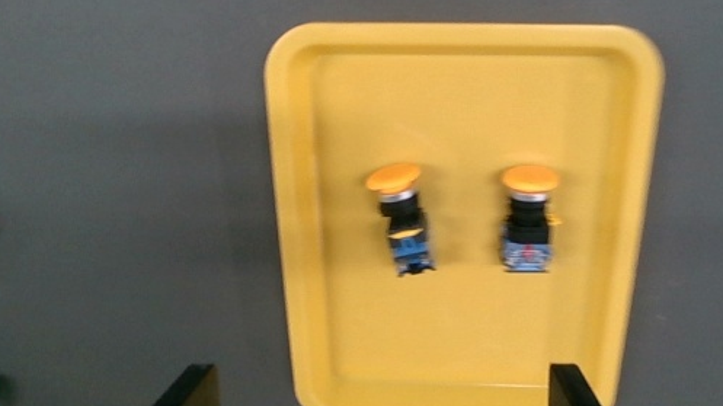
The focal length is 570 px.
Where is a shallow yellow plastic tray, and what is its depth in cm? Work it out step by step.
Position in the image: (317, 256)
Endpoints: (278, 225), (641, 229)
Size in the image = sqrt((641 - 278)^2 + (229 - 225)^2) = 363 px
True size ≈ 26.9 cm
Distance from the camera = focal length * true size / size in the image = 570 * 26.9 / 363 = 42.2 cm
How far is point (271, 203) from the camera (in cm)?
45.3
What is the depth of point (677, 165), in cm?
42.1
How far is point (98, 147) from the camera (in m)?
0.445
